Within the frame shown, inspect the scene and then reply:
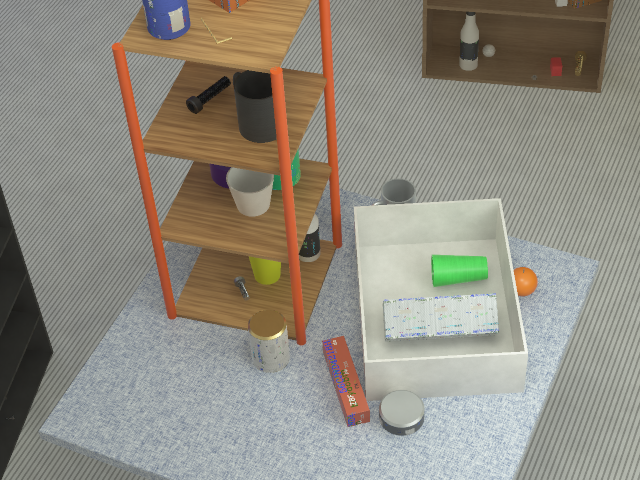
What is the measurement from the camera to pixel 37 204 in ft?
13.411

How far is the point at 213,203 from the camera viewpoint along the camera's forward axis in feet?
8.426

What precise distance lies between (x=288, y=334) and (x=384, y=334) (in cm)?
19.0

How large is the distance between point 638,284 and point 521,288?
3.996 ft

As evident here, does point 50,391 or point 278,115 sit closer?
point 278,115

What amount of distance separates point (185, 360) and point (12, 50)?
7.641 feet

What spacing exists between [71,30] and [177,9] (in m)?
2.631

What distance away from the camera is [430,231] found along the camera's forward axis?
276.3cm

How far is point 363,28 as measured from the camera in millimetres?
4597

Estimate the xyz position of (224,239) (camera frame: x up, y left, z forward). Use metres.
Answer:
(0.001, 0.180, 2.502)

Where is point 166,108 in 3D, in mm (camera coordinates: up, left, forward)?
(239, 279, 2416)

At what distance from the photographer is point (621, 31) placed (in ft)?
14.829

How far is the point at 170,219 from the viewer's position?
254.5cm

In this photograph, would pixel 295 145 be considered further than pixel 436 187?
No

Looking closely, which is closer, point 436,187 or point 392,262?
point 392,262

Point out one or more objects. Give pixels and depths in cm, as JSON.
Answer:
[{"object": "cup", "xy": [250, 190], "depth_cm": 257.4}]

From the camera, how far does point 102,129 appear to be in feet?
14.131

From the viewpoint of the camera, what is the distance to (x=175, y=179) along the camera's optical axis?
4.134 m
